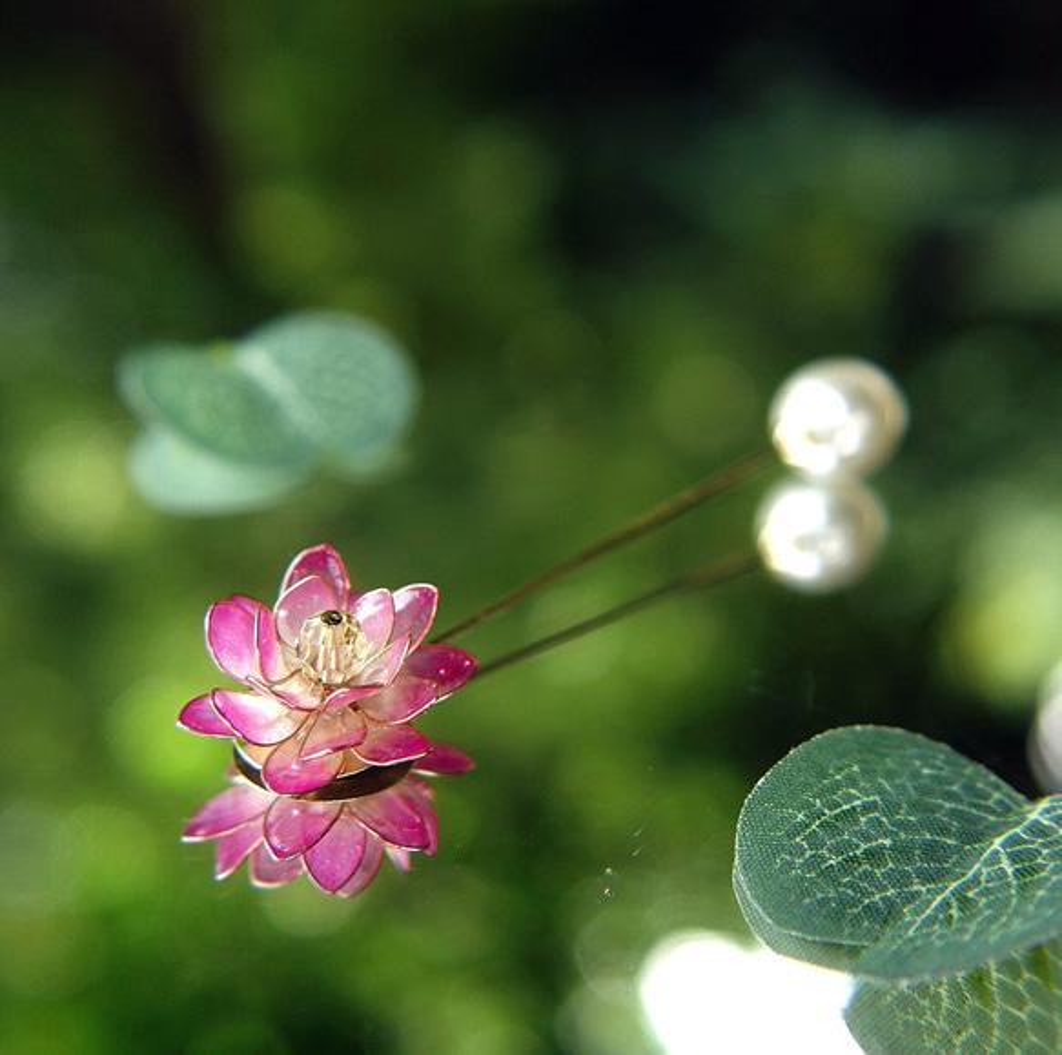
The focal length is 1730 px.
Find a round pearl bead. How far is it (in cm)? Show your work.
Pixel: (838, 418)
Edge pixels: (771, 429), (906, 407)
Apparent size = sqrt((906 - 771)^2 + (429 - 407)^2) = 137 px
Physical size ≈ 1.2 cm
Depth = focal length * physical size / apparent size = 1730 * 1.2 / 137 = 15.2 cm
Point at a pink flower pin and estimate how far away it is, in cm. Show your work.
Pixel: (325, 676)
Edge pixels: (179, 716), (463, 651)
Apparent size = sqrt((463 - 179)^2 + (716 - 651)^2) = 291 px
Physical size ≈ 1.8 cm
Depth = focal length * physical size / apparent size = 1730 * 1.8 / 291 = 10.7 cm
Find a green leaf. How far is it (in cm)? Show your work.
Pixel: (265, 410)
Edge pixels: (137, 443), (414, 378)
Apparent size = sqrt((414 - 137)^2 + (443 - 378)^2) = 285 px
Physical size ≈ 2.5 cm
Depth = focal length * physical size / apparent size = 1730 * 2.5 / 285 = 15.2 cm
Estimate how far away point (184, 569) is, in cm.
17.8
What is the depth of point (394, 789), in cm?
10.9
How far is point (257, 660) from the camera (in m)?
0.107
